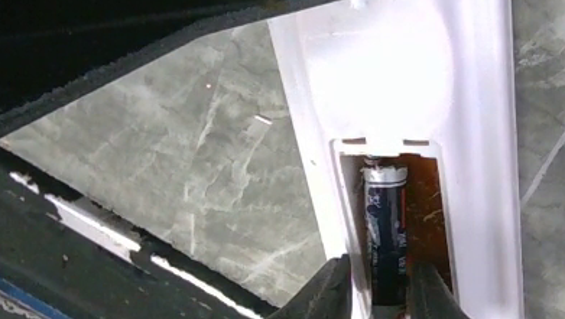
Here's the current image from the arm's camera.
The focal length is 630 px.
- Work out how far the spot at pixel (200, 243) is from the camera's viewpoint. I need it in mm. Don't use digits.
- Two hundred three millimetres.
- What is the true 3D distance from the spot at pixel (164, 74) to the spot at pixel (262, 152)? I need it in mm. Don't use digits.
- Thirty-two millimetres.
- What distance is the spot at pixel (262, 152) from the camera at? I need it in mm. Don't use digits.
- One hundred seventy-two millimetres.
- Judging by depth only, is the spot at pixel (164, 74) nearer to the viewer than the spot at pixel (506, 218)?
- No.
